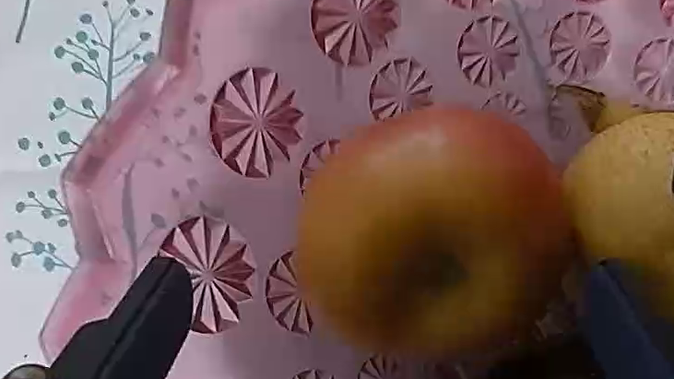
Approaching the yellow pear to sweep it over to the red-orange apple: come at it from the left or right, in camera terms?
Right
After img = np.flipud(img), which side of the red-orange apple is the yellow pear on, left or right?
Right
